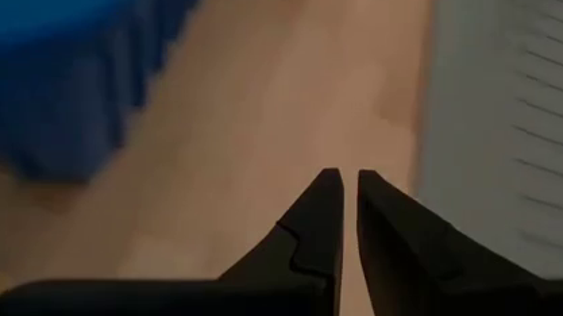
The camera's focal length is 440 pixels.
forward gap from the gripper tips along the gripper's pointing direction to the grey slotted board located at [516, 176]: 26 cm
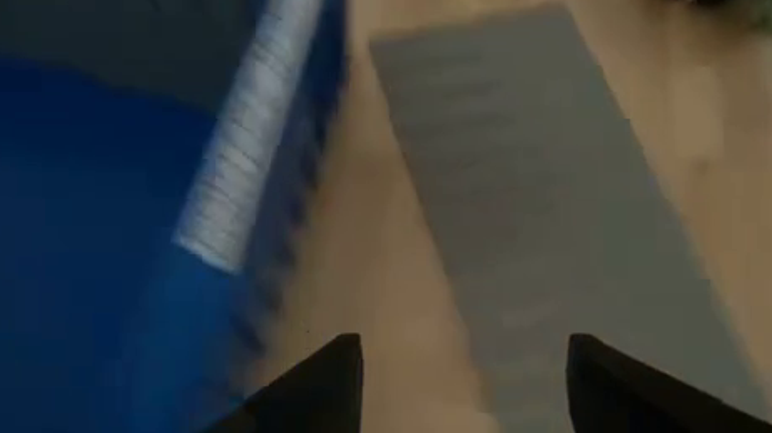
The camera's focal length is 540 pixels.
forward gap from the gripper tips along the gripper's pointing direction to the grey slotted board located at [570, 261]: 29 cm
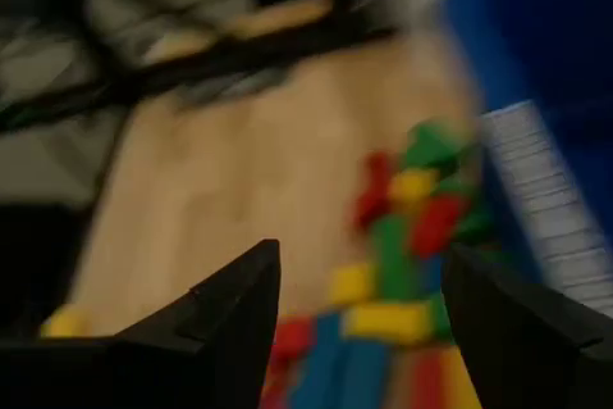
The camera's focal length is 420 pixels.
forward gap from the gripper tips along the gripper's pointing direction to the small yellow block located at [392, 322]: 17 cm
